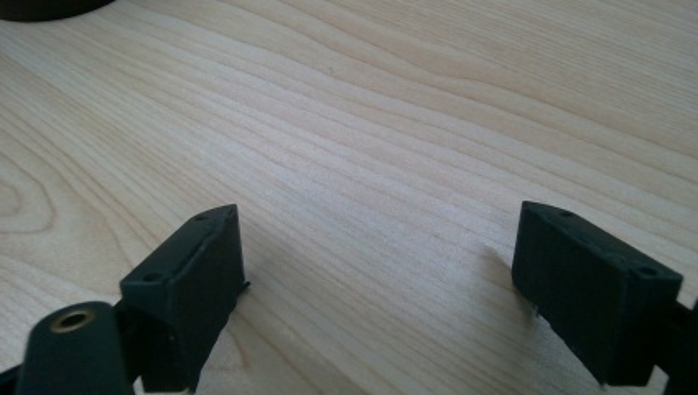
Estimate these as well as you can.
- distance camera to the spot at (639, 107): 5.4 inches
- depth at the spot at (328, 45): 6.0 inches
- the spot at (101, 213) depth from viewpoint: 4.5 inches
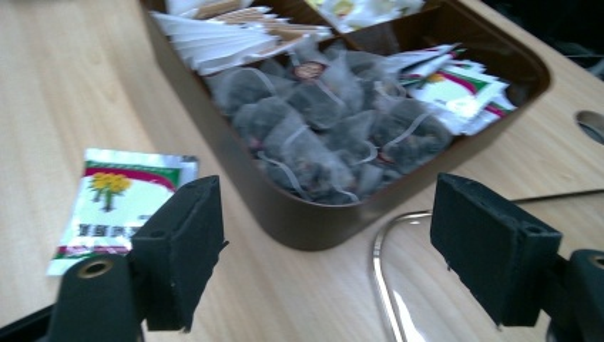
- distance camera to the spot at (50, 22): 11.1 inches
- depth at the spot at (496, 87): 9.1 inches
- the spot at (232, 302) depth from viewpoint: 6.9 inches
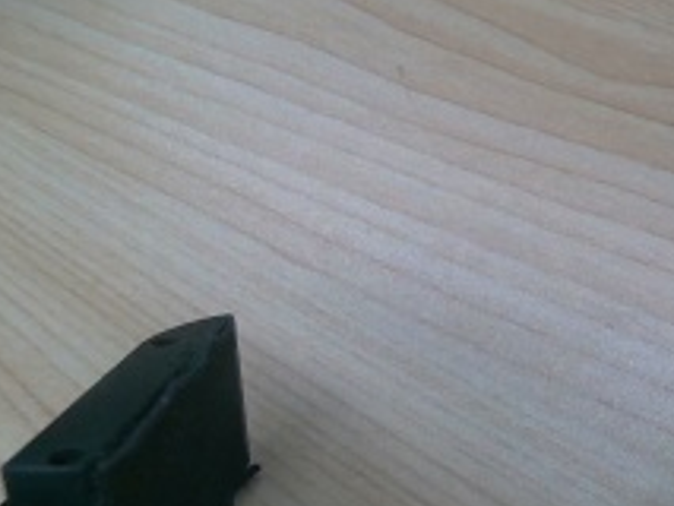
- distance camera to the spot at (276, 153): 5.4 inches
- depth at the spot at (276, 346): 4.5 inches
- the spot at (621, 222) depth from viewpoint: 4.6 inches
